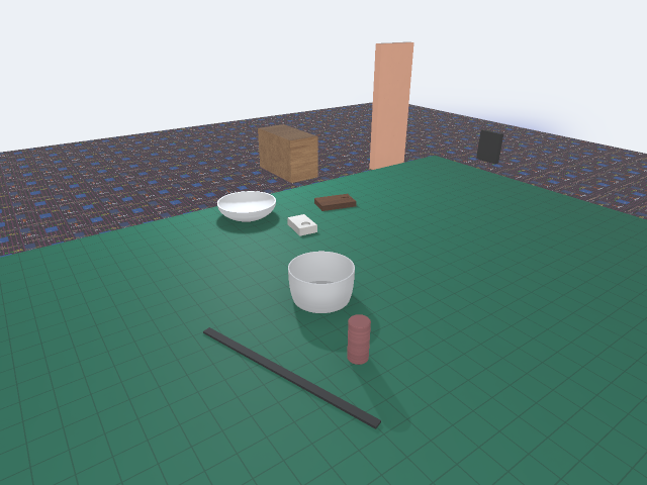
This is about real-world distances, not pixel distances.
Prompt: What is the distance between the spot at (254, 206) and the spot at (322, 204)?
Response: 0.16 m.

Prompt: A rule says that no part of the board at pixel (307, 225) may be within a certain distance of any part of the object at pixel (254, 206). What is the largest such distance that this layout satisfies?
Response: 0.04 m.

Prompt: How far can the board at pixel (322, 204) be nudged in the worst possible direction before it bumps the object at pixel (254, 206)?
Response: 0.10 m.

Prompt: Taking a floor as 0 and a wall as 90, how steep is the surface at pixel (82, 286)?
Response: 0 degrees.

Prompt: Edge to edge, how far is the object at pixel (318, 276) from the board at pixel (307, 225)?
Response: 0.17 m.

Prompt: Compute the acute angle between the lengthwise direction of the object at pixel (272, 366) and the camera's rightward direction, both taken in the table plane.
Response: 36 degrees.

